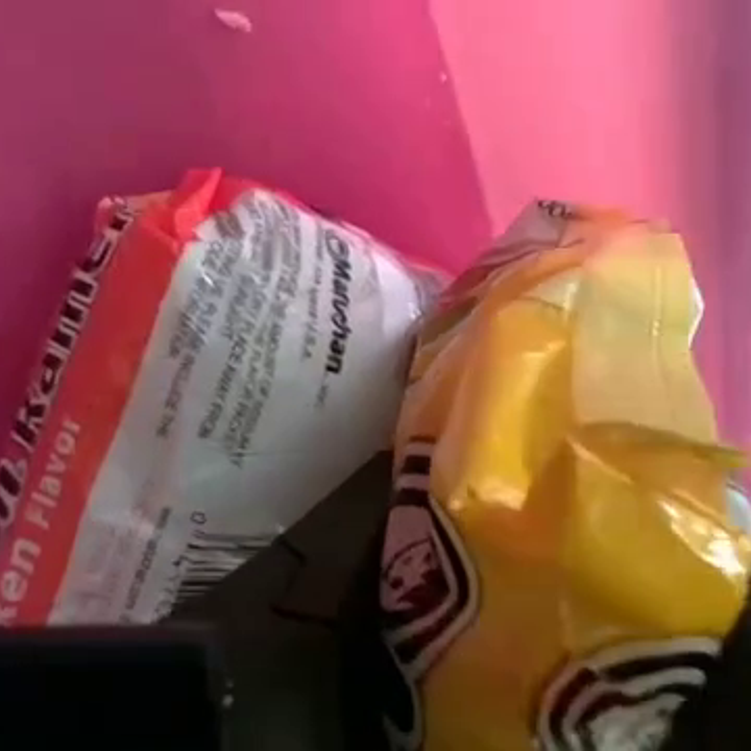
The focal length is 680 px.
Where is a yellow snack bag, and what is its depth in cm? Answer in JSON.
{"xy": [574, 520], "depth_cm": 6.1}
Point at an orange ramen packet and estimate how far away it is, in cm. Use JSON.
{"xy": [170, 397], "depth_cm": 8.7}
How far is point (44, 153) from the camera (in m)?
0.105
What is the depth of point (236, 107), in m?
0.121
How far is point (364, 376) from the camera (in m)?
0.098
